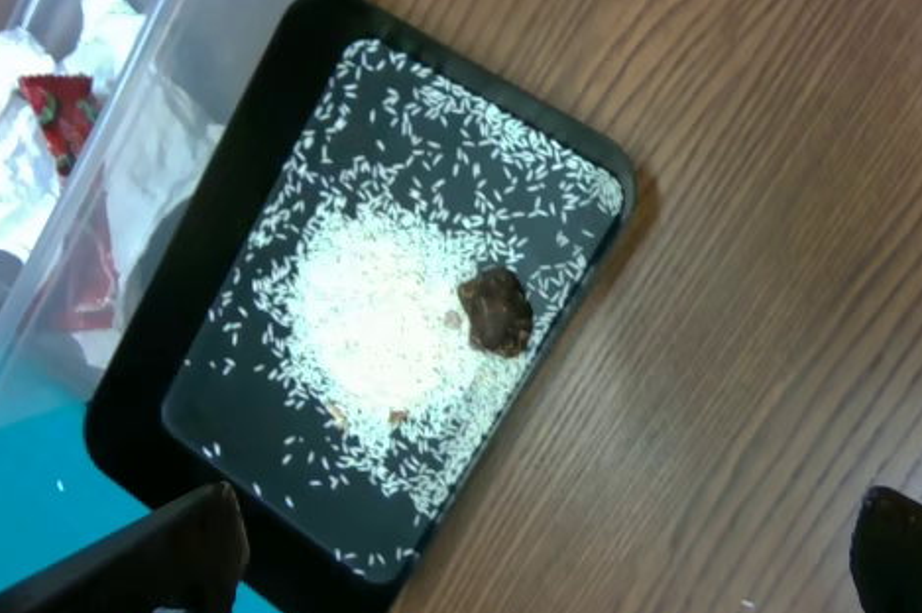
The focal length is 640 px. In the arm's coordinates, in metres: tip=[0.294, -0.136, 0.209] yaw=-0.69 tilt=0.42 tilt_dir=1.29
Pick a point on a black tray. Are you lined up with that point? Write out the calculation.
Black tray: at (172, 393)
Going straight down, the gripper lands at: (625, 339)
Offset right in the picture ≈ -0.254 m
Offset up in the picture ≈ -0.040 m
Picture right, in the arm's axes = (cos(yaw), sin(yaw)) = (cos(-0.69), sin(-0.69)) = (0.771, -0.637)
Picture up, in the arm's axes = (-sin(yaw), cos(yaw)) = (0.637, 0.771)
Move = offset right * picture right + offset up * picture up = -0.254 * (0.771, -0.637) + (-0.040) * (0.637, 0.771) = (-0.221, 0.131) m
Goal = tip + move = (0.294, -0.136) + (-0.221, 0.131) = (0.073, -0.005) m
Distance to move = sqrt((-0.221)^2 + 0.131^2) = 0.257 m
Lined up (within 0.02 m)? 0.257 >= 0.02, so no
